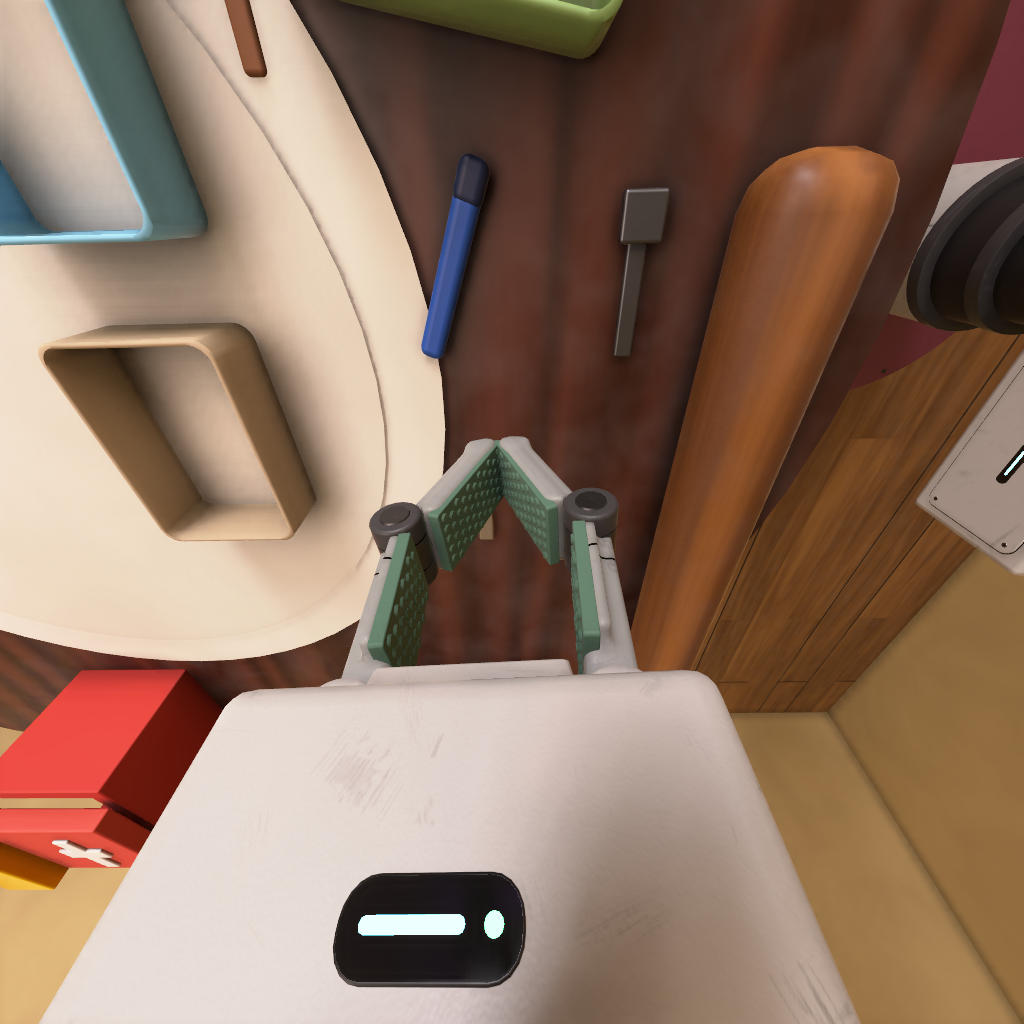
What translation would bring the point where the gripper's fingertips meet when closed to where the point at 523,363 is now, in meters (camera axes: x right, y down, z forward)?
(0.012, -0.077, 0.088)

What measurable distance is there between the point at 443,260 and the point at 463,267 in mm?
11

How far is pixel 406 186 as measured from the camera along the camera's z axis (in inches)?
7.67

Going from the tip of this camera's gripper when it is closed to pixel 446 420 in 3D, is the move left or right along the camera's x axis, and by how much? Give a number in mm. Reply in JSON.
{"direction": "left", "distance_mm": 39}

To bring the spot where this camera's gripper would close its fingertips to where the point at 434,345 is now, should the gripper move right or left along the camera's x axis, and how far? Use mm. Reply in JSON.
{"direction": "left", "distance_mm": 40}

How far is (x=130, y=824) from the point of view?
380mm

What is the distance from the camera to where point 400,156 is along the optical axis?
188mm

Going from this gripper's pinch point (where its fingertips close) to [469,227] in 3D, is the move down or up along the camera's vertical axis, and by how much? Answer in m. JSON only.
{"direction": "up", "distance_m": 0.126}

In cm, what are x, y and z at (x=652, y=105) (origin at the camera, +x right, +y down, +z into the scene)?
(6.3, -18.1, 17.8)

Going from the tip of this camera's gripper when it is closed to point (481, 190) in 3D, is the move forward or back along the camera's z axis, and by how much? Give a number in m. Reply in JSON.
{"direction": "forward", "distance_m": 0.031}

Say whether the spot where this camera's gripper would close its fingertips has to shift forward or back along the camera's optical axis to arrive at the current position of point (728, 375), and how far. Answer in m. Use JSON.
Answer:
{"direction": "forward", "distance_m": 0.050}

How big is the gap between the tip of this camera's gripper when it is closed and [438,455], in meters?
0.133

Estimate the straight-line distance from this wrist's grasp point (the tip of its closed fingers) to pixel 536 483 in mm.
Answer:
33

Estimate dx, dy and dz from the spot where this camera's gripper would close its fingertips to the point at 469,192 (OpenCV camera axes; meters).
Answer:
(-0.015, -0.135, 0.030)

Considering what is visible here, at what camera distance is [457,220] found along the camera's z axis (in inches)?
7.67

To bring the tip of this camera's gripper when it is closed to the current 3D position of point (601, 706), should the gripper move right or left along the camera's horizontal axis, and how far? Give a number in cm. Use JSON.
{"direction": "right", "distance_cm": 1.7}

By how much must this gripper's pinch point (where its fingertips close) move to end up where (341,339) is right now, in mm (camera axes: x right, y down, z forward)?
(-94, -86, 74)

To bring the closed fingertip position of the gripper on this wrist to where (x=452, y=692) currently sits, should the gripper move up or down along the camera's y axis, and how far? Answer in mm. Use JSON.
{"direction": "down", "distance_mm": 42}

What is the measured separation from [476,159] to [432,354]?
9.1 cm

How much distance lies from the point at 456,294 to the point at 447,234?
0.088 feet
